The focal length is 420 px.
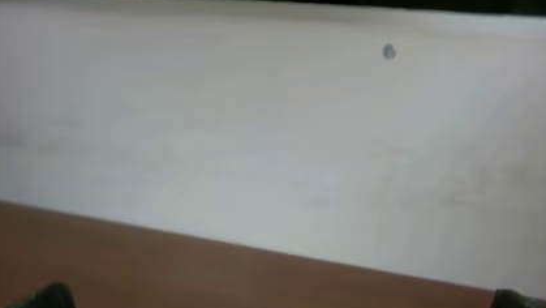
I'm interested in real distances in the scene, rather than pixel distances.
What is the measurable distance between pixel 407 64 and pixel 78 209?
627 millimetres

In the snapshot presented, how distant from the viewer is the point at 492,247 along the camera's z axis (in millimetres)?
615

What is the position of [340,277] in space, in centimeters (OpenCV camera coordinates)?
(10.3, 18.8, 64.1)

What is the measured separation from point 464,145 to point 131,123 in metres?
0.528

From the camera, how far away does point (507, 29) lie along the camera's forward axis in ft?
1.789

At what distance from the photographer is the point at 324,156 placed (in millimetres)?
647

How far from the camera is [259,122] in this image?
2.164ft

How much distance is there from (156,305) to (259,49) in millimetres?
386

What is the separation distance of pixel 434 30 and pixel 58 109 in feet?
2.068

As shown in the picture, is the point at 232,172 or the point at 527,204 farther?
the point at 232,172

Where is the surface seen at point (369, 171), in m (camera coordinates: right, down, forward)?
(0.145, 0.027, 0.634)

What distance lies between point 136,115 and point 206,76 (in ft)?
0.477

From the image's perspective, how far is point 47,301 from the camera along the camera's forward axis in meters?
0.085

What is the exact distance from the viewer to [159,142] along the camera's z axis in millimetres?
714

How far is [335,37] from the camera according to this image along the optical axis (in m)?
0.601

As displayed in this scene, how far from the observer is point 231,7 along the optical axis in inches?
24.96

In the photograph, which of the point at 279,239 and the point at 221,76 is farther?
the point at 279,239

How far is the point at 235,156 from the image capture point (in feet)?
2.245

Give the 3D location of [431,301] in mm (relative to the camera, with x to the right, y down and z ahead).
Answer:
(226, 210, 592)

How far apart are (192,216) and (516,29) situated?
56.5cm
